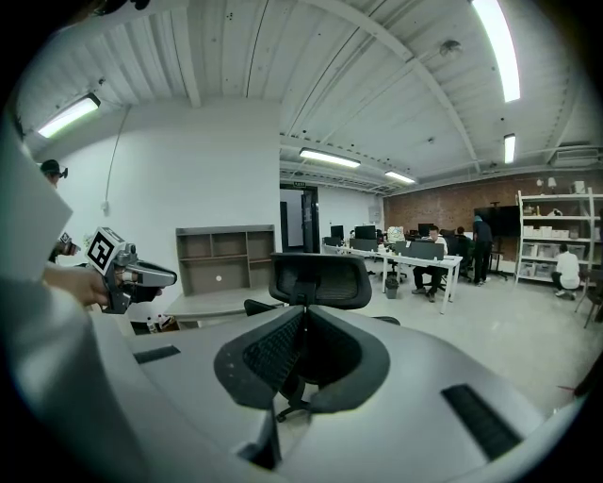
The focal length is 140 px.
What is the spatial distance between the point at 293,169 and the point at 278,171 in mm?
2097

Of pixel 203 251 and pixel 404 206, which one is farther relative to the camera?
pixel 404 206

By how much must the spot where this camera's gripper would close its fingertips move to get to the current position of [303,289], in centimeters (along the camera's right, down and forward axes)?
(0.8, 8.5, 26.0)

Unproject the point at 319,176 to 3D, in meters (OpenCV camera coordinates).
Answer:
(0.525, -1.935, 4.356)

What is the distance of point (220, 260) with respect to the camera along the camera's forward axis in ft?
4.132

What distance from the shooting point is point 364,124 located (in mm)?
1874

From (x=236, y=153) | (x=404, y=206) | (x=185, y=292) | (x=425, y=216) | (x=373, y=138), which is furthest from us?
(x=404, y=206)

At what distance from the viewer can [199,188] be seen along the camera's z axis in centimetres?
117.1

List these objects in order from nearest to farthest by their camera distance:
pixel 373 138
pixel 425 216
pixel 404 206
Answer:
pixel 373 138 → pixel 425 216 → pixel 404 206

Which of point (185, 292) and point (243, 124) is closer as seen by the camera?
point (185, 292)

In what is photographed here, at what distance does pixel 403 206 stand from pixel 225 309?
5632 mm

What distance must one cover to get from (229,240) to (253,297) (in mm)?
585

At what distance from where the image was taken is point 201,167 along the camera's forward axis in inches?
45.79

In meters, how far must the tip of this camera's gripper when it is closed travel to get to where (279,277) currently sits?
0.396

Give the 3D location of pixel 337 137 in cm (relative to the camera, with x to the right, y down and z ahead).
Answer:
(64.2, -187.3, 231.7)

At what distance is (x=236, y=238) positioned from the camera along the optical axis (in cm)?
130.2

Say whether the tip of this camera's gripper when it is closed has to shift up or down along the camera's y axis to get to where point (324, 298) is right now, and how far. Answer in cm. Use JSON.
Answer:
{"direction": "down", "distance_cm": 13.0}

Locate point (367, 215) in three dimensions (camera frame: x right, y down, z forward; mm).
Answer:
(2570, -863, 5374)

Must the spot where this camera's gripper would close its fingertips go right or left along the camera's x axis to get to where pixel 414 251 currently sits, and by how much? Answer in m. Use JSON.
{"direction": "right", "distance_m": 1.753}

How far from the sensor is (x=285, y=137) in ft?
7.382

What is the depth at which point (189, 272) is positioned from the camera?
1.147m

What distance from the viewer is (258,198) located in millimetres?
1395

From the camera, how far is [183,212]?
1.123 meters

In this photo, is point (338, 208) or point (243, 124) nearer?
point (243, 124)

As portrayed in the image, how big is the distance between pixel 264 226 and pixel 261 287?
603 millimetres

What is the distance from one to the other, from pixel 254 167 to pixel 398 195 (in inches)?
203.03

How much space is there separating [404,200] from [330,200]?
2.682 metres
